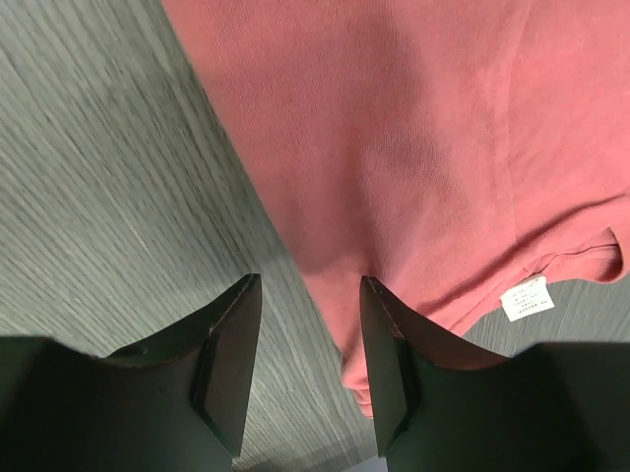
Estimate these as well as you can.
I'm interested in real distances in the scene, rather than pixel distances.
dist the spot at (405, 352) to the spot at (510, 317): 18.0 cm
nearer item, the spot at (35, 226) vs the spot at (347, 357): the spot at (35, 226)
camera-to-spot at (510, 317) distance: 22.7 cm
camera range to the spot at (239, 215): 13.6 cm
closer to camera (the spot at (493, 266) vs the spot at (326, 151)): the spot at (326, 151)
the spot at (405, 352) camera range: 7.7 cm
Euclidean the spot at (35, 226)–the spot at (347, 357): 15.0 cm
